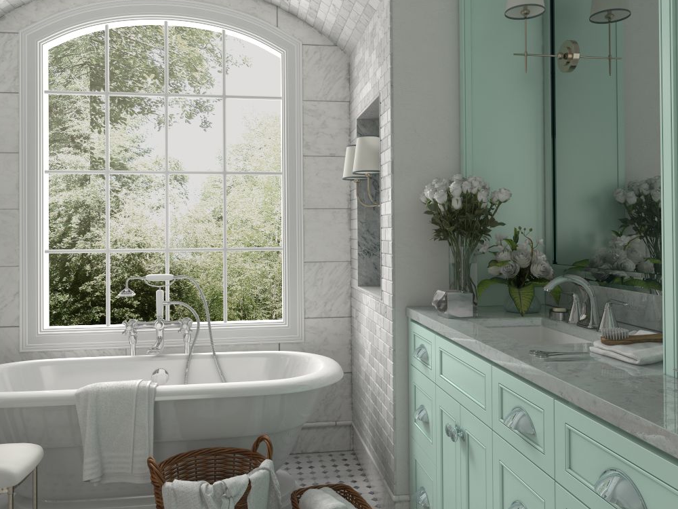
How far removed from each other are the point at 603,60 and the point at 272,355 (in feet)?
8.19

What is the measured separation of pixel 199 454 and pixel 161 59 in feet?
24.1

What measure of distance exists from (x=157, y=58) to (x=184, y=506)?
25.5ft

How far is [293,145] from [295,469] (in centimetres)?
213

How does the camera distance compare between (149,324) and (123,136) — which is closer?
(149,324)

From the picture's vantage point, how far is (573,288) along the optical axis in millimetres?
2784

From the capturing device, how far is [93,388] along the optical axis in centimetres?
289

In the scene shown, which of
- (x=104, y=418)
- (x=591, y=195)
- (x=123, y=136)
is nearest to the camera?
(x=591, y=195)

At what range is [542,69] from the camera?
3017mm

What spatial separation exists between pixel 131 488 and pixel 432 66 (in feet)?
8.63

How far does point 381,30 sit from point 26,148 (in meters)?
2.40

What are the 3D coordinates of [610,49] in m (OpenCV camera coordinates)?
(1.13, -0.86, 2.47)

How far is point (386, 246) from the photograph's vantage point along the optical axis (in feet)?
10.2

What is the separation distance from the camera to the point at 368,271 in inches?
154

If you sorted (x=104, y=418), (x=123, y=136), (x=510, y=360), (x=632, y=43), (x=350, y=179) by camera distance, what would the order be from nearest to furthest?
(x=510, y=360)
(x=632, y=43)
(x=104, y=418)
(x=350, y=179)
(x=123, y=136)

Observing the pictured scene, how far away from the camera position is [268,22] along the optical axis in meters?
4.05

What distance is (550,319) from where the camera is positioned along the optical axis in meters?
2.56

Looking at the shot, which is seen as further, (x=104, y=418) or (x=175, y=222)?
(x=175, y=222)

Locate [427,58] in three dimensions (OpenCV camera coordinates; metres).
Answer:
(0.45, -0.99, 2.98)

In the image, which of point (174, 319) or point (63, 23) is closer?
point (63, 23)

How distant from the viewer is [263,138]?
9103 mm

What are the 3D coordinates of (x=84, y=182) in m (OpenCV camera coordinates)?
(-3.72, -1.06, 8.74)

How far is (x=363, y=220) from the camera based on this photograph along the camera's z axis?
3.91 m
